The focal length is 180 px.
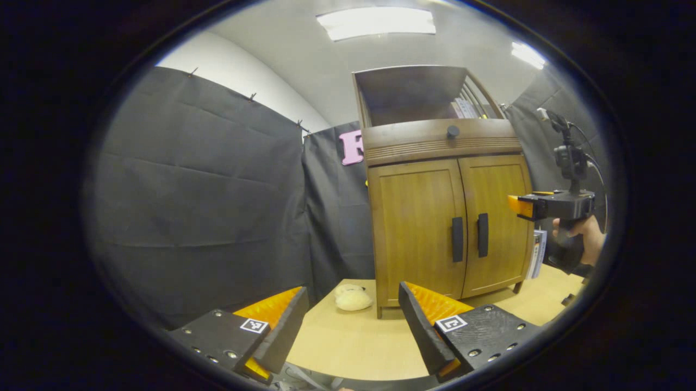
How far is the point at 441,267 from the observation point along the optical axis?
0.380 m

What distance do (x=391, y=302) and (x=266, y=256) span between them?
31.71 inches

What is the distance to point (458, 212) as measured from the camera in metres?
0.386

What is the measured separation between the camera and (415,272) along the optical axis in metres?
0.396

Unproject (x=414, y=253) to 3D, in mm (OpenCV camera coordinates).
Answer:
(171, 158, 403)

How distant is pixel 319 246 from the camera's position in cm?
124.7

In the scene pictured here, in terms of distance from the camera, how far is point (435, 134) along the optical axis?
418 mm

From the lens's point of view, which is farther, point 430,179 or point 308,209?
point 308,209

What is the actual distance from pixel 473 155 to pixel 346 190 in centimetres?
94.7

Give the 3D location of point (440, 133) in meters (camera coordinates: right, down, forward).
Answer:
(0.265, -0.212, 0.414)

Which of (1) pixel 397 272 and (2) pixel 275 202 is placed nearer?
(1) pixel 397 272

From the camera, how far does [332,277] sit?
119.8cm

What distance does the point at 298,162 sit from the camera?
4.644 ft

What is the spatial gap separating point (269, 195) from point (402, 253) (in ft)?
3.089

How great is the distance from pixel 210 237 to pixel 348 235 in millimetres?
889

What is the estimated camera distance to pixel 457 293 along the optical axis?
14.07 inches
